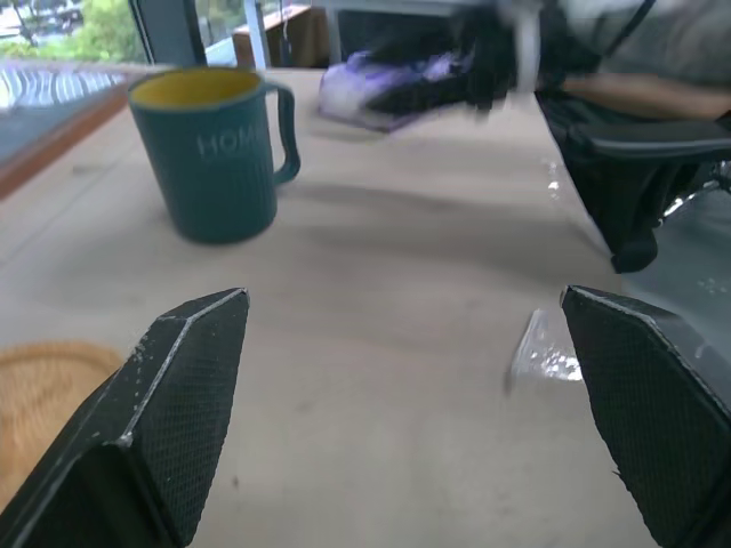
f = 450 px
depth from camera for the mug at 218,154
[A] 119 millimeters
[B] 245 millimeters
B

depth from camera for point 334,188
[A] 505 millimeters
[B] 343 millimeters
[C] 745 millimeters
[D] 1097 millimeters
B

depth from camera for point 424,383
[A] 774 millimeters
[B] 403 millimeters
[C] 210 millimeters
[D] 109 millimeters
C

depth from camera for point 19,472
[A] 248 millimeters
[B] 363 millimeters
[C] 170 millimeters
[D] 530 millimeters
C

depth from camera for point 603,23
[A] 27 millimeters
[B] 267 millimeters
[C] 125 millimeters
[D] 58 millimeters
B

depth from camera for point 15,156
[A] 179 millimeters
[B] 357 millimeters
B

